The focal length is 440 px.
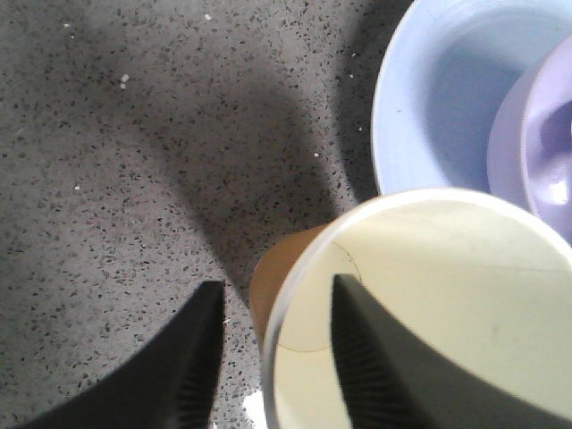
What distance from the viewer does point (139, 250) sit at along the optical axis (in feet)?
0.706

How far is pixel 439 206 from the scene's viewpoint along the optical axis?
0.119 meters

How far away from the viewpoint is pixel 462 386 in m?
0.069

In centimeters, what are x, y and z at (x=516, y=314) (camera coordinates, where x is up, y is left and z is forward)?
(-3.5, -7.1, 13.0)

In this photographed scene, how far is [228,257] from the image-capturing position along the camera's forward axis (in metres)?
0.222

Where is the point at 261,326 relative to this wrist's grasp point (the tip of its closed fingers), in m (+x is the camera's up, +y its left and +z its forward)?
(-0.008, 0.004, 0.007)

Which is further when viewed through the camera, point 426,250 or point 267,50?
point 267,50

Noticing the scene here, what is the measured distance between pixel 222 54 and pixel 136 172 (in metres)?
0.075

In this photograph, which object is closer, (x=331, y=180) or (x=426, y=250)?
(x=426, y=250)

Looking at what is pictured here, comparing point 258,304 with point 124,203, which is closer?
point 258,304

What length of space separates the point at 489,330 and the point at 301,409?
63mm

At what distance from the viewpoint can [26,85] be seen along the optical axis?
21.3cm

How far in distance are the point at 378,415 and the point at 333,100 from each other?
0.175m

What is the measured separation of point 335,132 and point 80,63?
0.133m

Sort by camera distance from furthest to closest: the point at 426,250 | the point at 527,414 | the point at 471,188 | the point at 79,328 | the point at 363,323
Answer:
the point at 471,188, the point at 79,328, the point at 426,250, the point at 363,323, the point at 527,414

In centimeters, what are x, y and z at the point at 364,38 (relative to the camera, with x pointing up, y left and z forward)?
(8.7, -4.9, 24.3)

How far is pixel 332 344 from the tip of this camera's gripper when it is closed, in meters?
0.020

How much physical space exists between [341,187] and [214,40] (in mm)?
102

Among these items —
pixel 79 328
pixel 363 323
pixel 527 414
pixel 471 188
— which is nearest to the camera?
pixel 527 414

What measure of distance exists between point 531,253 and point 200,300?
3.59 inches

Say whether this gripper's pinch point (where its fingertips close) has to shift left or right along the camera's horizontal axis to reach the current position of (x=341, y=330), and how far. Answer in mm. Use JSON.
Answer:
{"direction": "right", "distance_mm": 17}

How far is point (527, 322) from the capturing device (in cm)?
12.7

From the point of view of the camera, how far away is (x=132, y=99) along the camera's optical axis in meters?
0.220

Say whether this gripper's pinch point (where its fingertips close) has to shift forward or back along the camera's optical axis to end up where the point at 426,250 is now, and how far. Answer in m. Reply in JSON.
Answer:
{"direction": "forward", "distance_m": 0.032}

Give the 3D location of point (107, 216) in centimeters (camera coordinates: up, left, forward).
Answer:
(-1.0, 8.2, 21.4)

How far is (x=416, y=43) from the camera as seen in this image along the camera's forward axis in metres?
0.223

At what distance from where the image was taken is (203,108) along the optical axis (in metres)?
0.226
